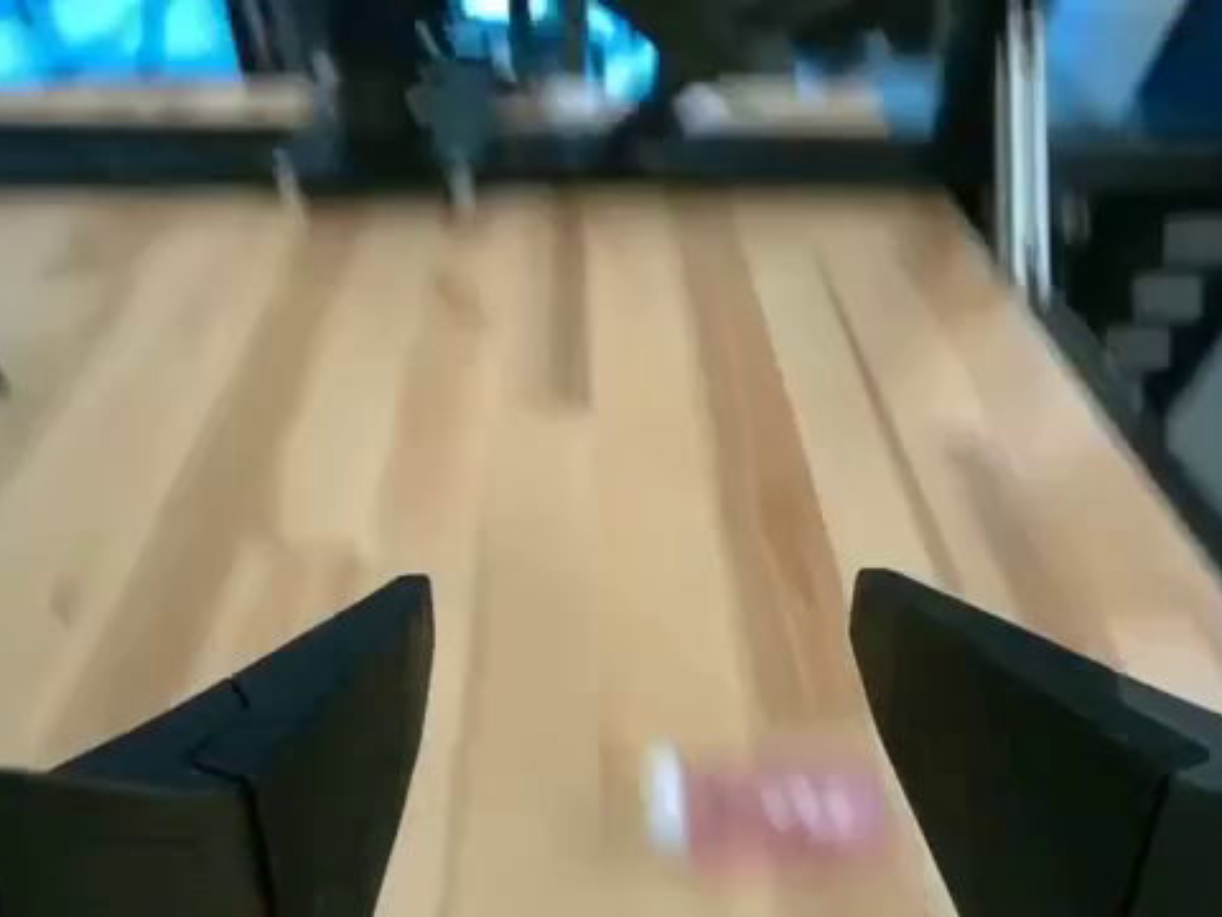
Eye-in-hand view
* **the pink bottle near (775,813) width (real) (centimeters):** 2.7
